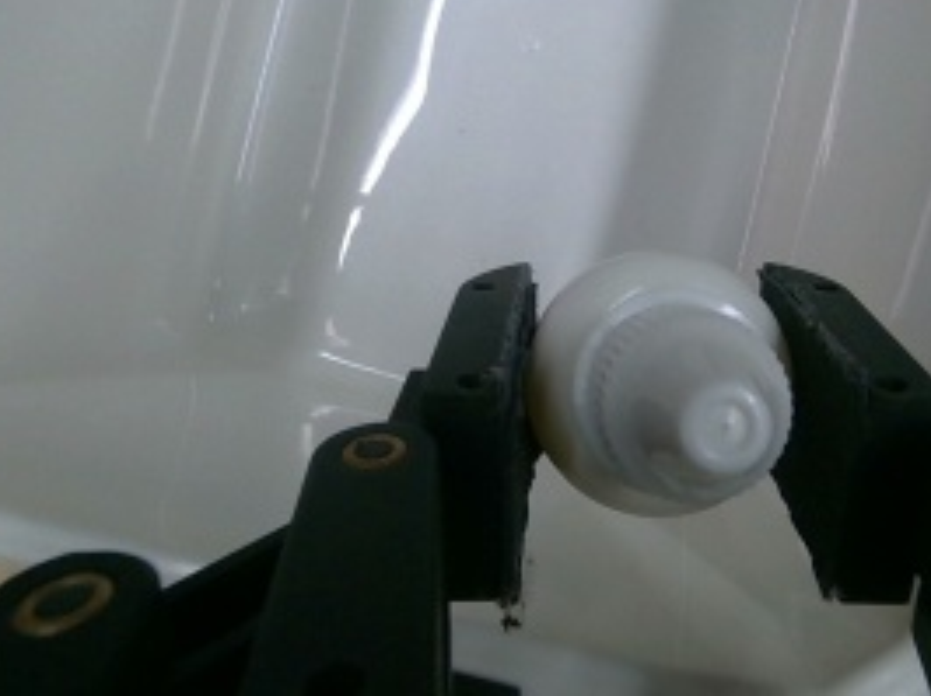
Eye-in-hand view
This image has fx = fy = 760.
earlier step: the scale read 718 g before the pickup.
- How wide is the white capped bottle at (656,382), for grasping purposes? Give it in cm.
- 2.9cm.
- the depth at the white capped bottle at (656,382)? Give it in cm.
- 8.3cm.
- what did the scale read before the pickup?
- it read 718 g.
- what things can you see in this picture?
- a whitish bottle with a ridged cap, held between the black jaws of a gripper, in front of a glossy pale surface.
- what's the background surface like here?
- a shiny, pale plastic-looking surface
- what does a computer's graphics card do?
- it handles drawing the images and video that show up on the screen.
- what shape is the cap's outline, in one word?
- round
